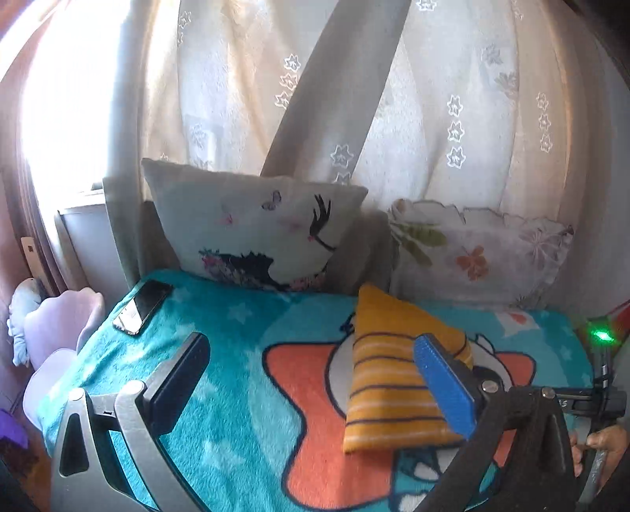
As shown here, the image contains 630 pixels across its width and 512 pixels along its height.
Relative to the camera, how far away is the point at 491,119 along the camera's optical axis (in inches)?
11.82

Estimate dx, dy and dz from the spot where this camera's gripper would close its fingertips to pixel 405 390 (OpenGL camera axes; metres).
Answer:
(0.110, -0.114, -0.115)

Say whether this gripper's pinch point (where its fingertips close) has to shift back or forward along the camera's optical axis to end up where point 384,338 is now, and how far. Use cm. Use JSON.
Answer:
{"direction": "forward", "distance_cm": 18.4}

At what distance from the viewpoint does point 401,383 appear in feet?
0.826

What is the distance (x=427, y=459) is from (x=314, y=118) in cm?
53.9

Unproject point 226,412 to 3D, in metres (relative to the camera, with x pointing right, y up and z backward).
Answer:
(-0.117, -0.203, -0.275)

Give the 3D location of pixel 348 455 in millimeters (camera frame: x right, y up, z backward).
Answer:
(46, -238, -234)

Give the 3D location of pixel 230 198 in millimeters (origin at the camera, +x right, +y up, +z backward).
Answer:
(-120, 96, -334)

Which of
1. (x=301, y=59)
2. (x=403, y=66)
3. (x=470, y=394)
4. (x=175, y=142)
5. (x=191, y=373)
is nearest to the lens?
(x=470, y=394)

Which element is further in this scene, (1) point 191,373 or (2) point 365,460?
(2) point 365,460

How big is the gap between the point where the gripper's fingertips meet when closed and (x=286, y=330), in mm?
297

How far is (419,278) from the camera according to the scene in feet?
1.489

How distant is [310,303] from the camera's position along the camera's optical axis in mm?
476

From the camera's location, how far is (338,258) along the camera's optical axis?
1.679ft

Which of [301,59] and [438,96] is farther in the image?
[301,59]

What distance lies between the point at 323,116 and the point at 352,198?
0.153 m

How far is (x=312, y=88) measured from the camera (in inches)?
12.60

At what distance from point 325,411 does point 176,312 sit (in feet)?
1.092

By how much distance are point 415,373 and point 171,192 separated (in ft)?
1.447

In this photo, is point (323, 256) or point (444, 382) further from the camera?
point (323, 256)

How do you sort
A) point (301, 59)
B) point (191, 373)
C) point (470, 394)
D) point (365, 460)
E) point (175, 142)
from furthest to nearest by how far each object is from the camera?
point (175, 142), point (301, 59), point (365, 460), point (191, 373), point (470, 394)

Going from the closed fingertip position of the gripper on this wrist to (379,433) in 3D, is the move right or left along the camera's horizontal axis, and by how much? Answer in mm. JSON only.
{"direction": "right", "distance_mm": 76}

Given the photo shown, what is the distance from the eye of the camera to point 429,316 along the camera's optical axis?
0.377 metres

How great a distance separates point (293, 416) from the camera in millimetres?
281

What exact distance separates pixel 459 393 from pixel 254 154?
45.5 cm

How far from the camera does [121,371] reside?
28.6cm

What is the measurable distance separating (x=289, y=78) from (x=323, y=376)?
0.547 meters
